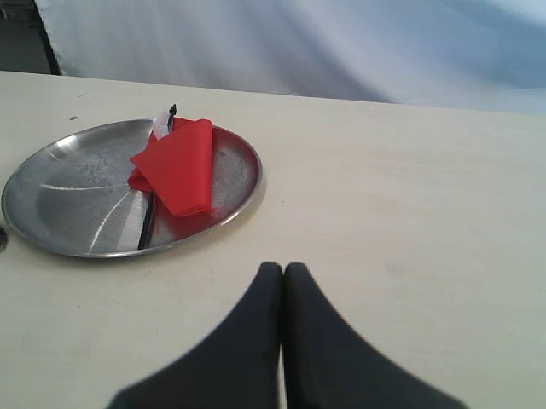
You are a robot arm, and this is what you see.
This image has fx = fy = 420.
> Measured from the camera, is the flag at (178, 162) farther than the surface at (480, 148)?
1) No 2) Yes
1
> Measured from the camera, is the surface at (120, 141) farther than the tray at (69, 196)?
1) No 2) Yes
2
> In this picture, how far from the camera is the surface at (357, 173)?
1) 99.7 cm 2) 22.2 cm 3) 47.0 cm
3
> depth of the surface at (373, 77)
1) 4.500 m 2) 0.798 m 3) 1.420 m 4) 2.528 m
2
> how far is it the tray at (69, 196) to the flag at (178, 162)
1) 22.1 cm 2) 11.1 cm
2
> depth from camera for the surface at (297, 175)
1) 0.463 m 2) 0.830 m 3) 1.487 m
1
